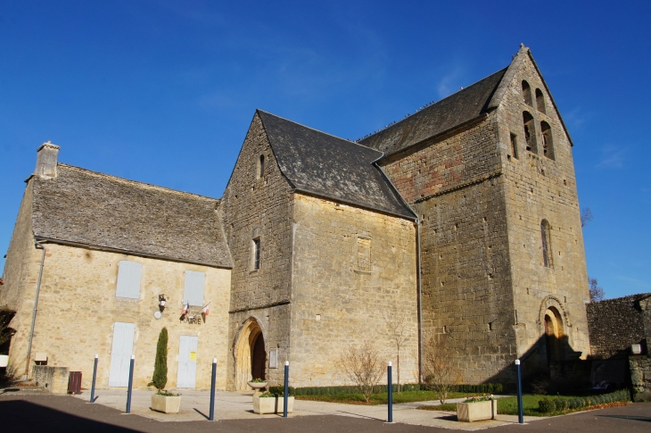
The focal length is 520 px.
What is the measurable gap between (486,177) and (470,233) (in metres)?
2.29

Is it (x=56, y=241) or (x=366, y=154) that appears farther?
(x=366, y=154)

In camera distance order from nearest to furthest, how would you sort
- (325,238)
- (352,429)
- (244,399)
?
(352,429), (244,399), (325,238)

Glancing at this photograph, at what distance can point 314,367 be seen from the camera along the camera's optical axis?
18453 millimetres

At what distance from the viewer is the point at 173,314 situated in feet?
68.6

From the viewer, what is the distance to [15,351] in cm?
1769

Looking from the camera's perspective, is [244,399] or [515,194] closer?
[244,399]

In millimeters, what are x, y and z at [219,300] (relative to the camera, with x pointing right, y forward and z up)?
(-4532, 22391, -3595)

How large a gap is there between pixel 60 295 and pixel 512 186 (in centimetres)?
1721

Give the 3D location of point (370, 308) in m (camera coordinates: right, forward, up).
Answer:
(1.77, 20.56, -3.62)

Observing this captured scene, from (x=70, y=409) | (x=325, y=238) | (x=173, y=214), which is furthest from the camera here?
(x=173, y=214)

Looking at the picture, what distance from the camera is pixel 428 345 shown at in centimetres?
2131

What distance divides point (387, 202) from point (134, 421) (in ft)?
48.8

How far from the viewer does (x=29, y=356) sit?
1759 cm

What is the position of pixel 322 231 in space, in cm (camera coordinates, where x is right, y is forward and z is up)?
(-12, 2005, -58)

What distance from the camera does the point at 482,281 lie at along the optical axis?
19.8 m

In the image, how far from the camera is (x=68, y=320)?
1856 centimetres

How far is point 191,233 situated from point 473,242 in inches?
475

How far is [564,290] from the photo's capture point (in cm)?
2072

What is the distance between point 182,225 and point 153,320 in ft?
15.5

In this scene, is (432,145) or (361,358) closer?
(361,358)

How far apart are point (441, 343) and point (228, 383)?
880 cm

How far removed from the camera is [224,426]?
10.6 meters
